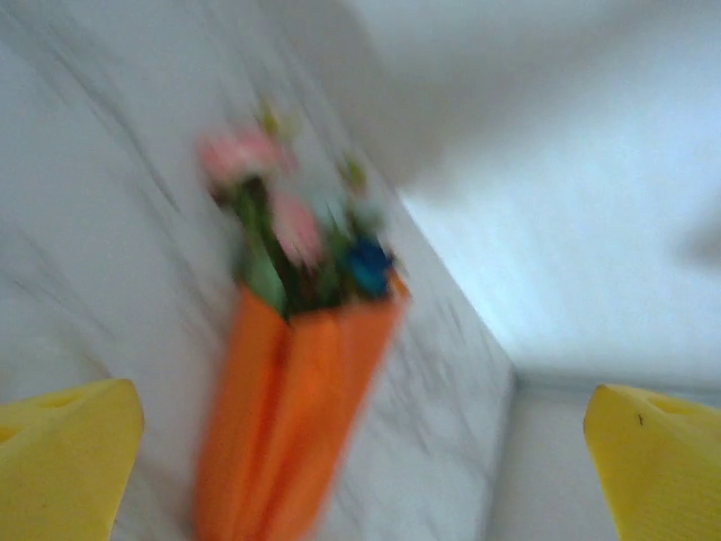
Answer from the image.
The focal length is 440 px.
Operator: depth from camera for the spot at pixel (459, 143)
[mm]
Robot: 505 millimetres, roughly.
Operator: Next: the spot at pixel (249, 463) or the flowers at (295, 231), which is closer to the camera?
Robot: Looks like the spot at pixel (249, 463).
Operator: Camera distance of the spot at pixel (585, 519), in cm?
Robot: That's 71.3 centimetres.
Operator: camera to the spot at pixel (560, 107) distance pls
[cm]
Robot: It's roughly 42.5 centimetres from the lens.
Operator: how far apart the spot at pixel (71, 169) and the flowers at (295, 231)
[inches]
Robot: It comes to 6.8 inches.
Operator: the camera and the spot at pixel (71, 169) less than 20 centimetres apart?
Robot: no
